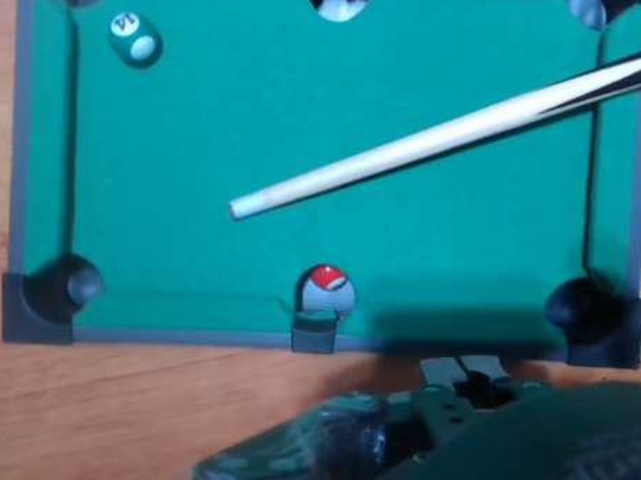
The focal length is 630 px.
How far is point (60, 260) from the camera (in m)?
0.359
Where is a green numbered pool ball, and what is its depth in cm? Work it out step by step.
Pixel: (134, 39)
Endpoints: (118, 55), (150, 24)
Size in pixels = √((150 − 118)² + (55 − 24)²) = 45 px
Real size ≈ 2.4 cm
Distance from the camera = focal length × real size / size in pixels = 630 × 2.4 / 45 = 33.6 cm
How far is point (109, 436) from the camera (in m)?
0.426
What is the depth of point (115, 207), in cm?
36.3
